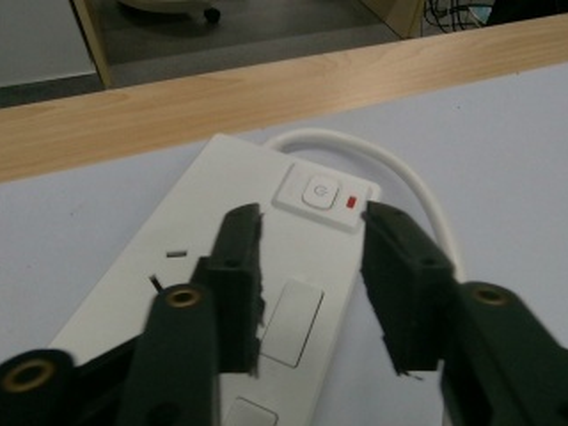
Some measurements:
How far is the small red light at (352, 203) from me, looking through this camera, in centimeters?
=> 16.6
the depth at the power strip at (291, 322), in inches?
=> 5.2
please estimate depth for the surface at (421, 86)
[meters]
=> 0.311
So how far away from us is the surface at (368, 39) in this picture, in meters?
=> 1.576
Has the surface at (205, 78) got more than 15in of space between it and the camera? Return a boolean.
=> false
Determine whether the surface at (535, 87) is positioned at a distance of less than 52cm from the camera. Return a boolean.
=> true
